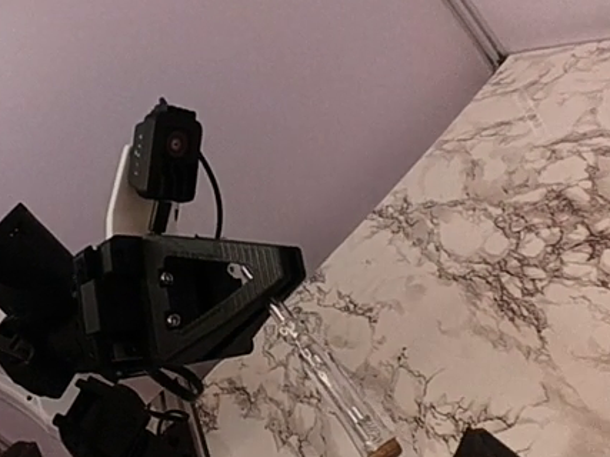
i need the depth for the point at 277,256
20.9 centimetres
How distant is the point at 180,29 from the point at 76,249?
33.5 centimetres
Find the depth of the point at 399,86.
74.7 centimetres
